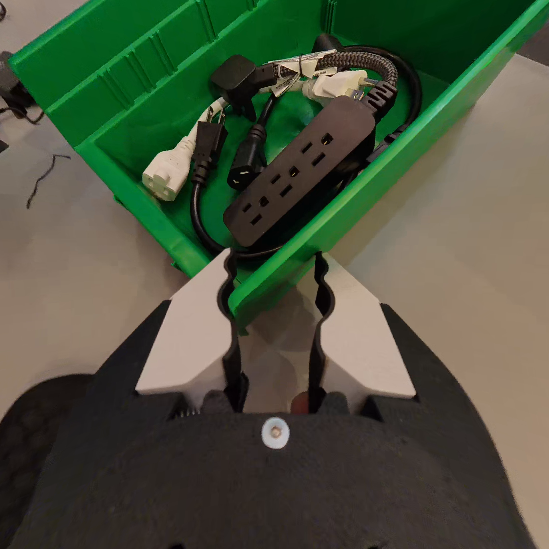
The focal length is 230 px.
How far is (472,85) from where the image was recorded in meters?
0.12

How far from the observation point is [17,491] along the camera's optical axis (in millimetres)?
146

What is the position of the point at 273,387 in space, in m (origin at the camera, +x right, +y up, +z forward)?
(-0.001, -0.080, 0.162)

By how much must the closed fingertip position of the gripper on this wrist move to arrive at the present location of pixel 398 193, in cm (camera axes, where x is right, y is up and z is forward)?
(10.2, 5.3, 3.8)

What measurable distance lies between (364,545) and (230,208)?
0.558 feet

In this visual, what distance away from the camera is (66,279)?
0.21m

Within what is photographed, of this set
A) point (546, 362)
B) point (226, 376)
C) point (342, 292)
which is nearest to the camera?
point (226, 376)

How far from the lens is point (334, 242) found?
16.3 centimetres

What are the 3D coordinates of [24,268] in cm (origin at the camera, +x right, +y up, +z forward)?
(-23.9, 0.6, 22.0)

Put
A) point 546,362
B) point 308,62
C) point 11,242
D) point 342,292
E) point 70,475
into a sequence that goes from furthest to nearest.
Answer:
point 11,242 > point 308,62 > point 546,362 > point 342,292 > point 70,475

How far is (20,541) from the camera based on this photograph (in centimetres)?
3.9

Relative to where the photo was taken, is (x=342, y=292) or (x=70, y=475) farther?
(x=342, y=292)

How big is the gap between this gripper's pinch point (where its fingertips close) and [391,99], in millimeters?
131

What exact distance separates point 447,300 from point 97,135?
29.4 cm

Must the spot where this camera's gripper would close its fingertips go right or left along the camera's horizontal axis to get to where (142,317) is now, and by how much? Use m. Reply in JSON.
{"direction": "left", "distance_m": 0.110}

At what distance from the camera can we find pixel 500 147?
190 mm

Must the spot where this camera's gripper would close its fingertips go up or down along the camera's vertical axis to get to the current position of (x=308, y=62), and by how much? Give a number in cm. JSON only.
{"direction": "up", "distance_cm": 15.6}

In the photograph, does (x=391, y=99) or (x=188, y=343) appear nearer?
(x=188, y=343)

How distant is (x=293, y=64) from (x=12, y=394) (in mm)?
352

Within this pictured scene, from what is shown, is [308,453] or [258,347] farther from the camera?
[258,347]

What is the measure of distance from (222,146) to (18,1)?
72.9cm

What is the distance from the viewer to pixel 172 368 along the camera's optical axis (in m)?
0.07

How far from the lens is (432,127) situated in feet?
0.41

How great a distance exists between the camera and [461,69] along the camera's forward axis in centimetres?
19.0

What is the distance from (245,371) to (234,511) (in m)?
0.13

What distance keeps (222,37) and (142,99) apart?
0.09 metres

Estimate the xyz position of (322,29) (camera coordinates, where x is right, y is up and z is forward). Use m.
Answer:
(0.051, 0.258, 0.242)
